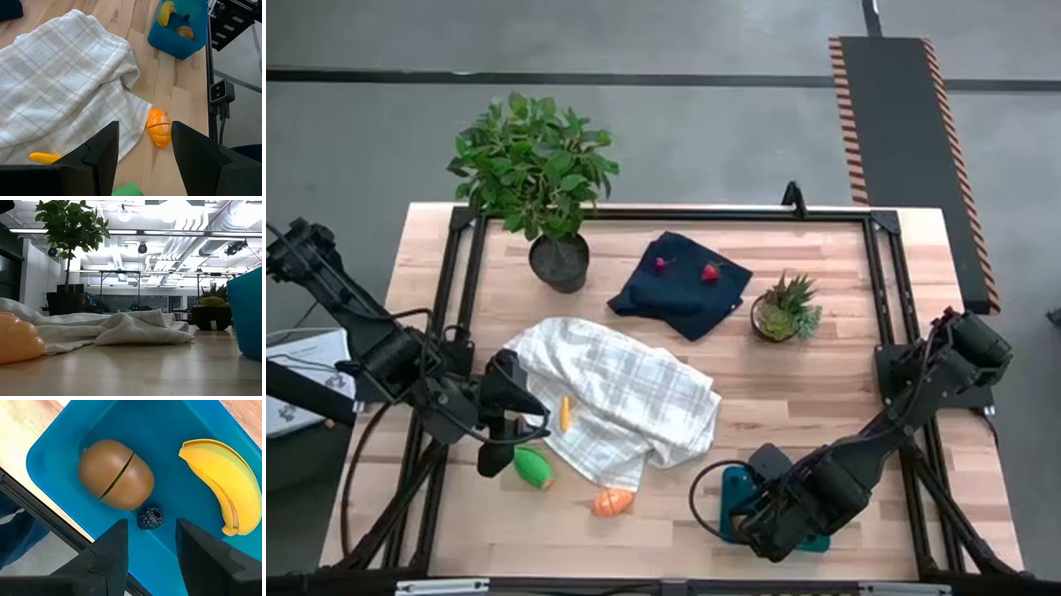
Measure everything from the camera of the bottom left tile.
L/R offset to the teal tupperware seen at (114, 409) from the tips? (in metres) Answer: left by 0.028 m
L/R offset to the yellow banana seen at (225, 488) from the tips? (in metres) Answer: right by 0.062 m
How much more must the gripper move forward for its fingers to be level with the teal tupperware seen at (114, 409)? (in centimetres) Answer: 12.1 cm
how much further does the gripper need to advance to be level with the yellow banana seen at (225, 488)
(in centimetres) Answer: 7.4 cm
